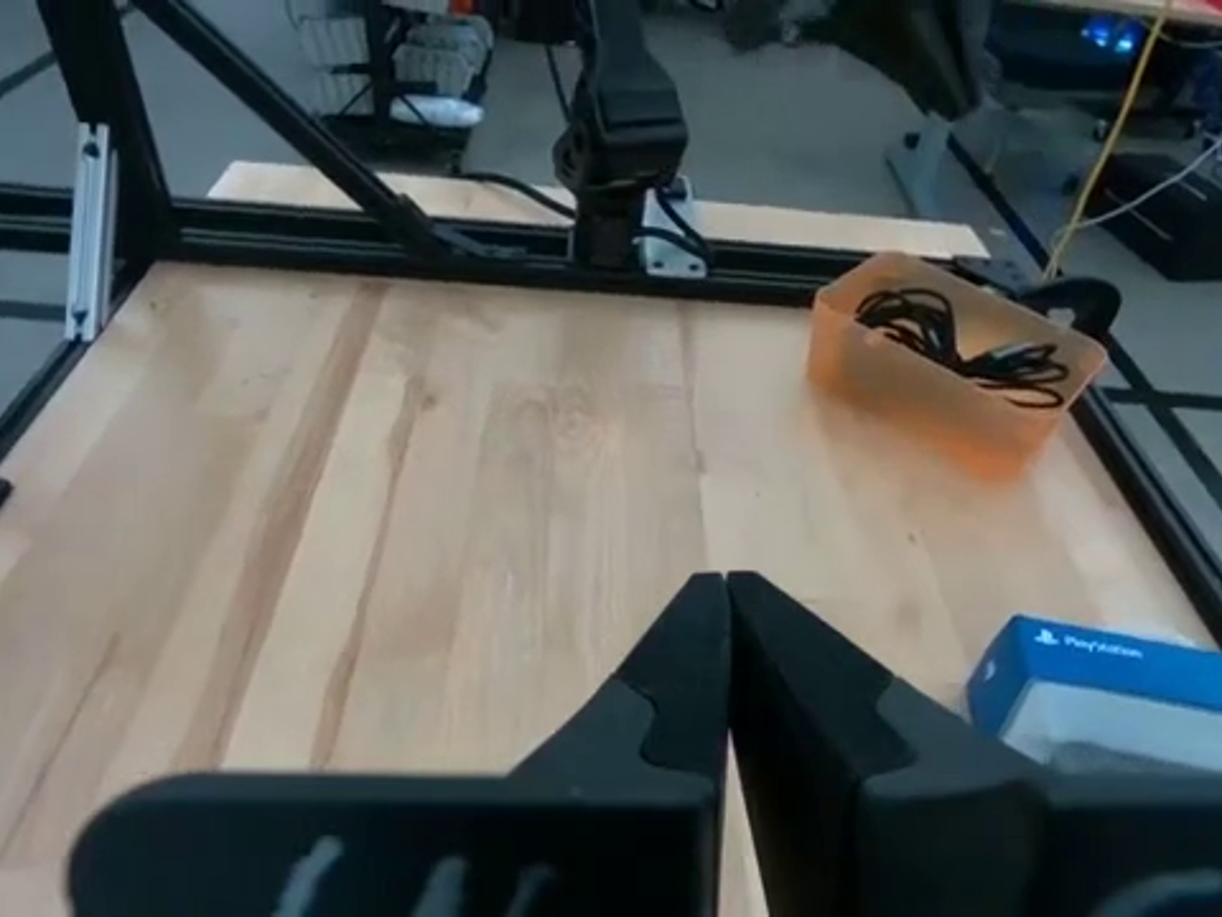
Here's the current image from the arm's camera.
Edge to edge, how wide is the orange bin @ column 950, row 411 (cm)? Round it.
18 centimeters.
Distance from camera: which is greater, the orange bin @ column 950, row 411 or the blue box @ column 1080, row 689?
The orange bin.
